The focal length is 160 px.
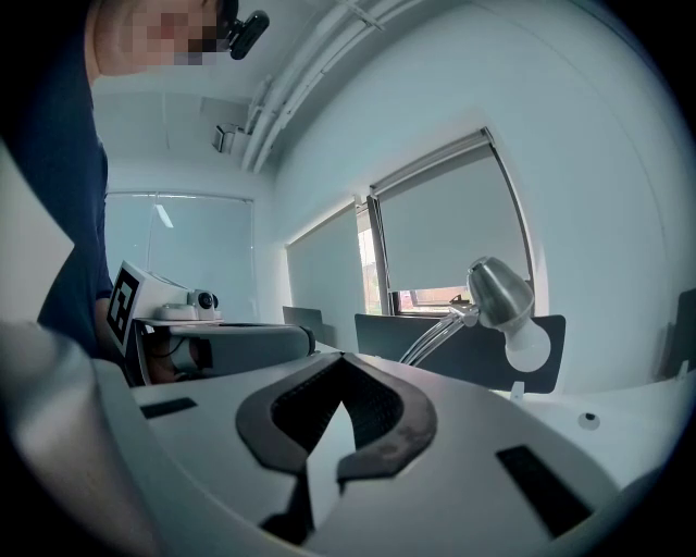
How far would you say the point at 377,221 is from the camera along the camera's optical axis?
40.22 inches

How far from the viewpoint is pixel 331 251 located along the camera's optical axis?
130.8cm

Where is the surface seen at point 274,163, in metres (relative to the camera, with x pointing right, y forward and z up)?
(-1.046, 2.009, 1.616)

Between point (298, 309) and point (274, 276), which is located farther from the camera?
point (274, 276)

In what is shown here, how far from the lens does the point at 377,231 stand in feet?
3.373

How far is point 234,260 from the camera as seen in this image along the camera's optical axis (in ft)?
5.546

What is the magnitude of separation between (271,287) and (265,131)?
73.20 inches

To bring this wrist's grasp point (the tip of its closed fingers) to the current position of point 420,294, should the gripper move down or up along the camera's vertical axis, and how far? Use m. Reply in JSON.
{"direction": "down", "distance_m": 0.093}

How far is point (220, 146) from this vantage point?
1.467m

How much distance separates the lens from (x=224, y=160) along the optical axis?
1601 mm

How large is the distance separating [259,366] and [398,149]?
0.997 metres

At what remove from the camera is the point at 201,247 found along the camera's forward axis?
4.837 feet

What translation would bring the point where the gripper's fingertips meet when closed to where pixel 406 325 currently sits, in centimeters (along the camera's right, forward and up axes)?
(24.3, 51.1, -14.8)

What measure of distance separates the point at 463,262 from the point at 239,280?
2070 mm

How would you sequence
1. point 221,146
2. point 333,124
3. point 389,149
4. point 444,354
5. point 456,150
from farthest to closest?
point 221,146, point 333,124, point 389,149, point 456,150, point 444,354

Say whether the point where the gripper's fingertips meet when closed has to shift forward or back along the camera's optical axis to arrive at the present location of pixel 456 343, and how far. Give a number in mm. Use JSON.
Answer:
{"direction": "forward", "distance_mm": 359}

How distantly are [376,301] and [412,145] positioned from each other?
0.930 m

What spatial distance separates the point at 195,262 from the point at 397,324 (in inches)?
80.68

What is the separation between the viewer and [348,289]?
1.167 metres

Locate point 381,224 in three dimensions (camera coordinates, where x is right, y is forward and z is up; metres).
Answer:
(0.218, 1.008, 0.321)

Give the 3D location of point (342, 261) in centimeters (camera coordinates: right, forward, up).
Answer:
(-3.6, 121.1, 10.0)

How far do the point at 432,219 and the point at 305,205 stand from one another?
1075mm

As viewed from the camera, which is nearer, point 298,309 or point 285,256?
point 298,309

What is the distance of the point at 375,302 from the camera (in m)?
1.071

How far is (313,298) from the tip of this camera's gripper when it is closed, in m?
1.472

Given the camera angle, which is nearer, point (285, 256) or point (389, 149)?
point (389, 149)

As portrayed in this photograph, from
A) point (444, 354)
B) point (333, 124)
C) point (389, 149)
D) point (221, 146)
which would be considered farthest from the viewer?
point (221, 146)
